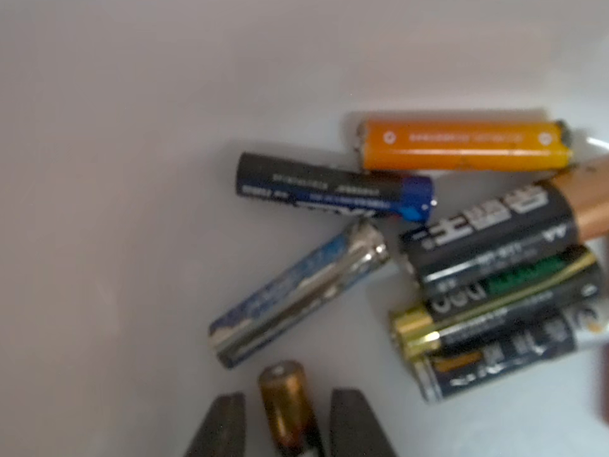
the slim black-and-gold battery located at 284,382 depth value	95 mm
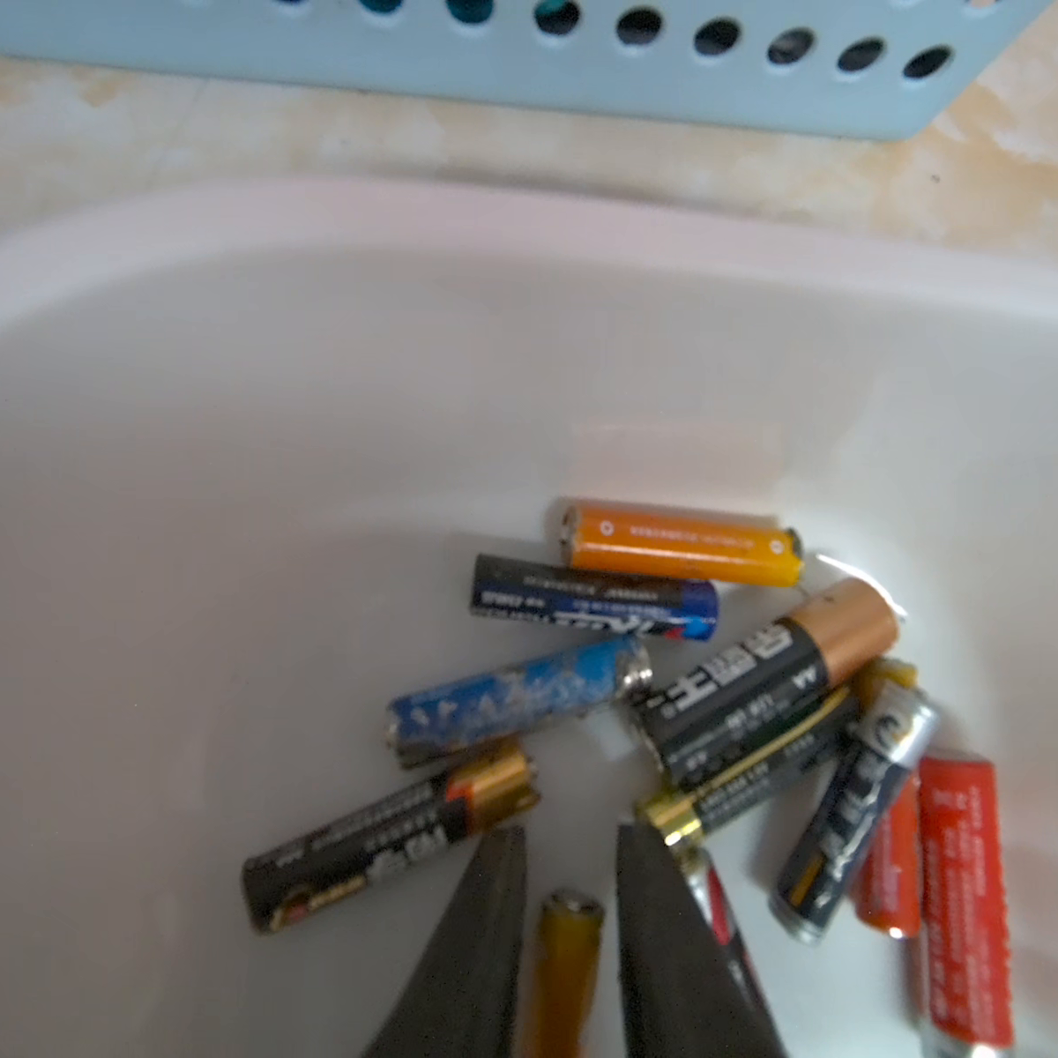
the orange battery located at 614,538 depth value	103 mm
